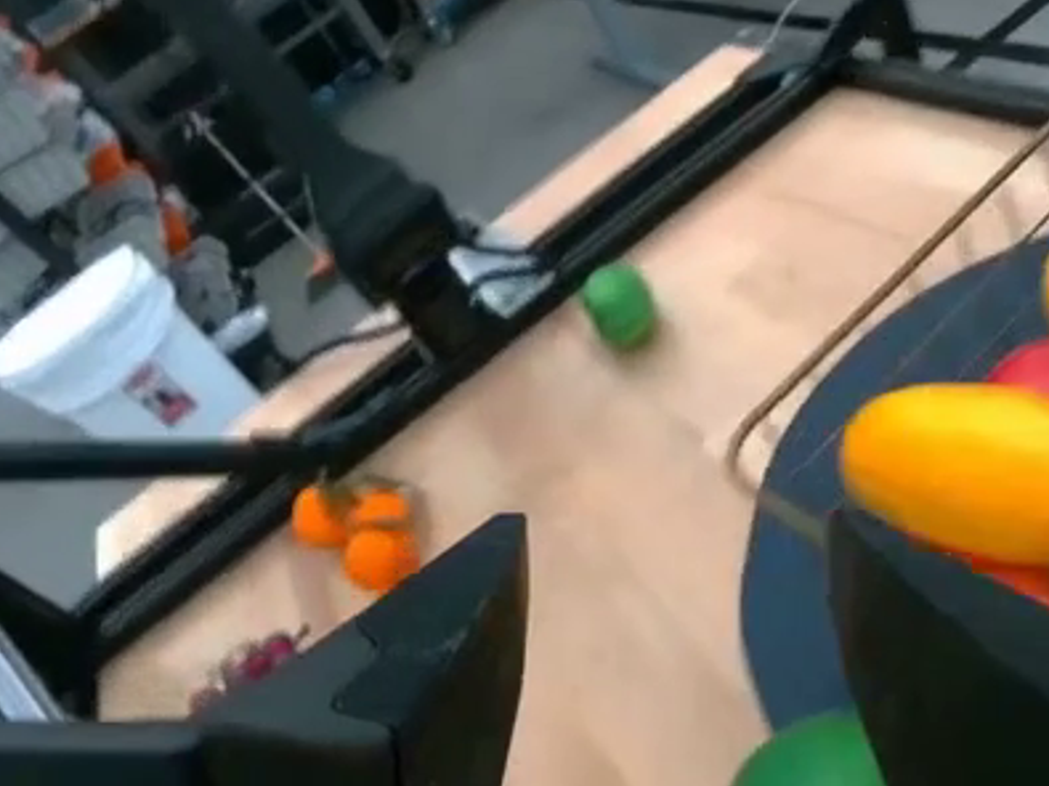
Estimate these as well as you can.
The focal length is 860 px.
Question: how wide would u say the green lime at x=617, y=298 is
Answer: About 4.2 cm

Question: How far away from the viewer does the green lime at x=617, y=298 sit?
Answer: About 55.9 cm

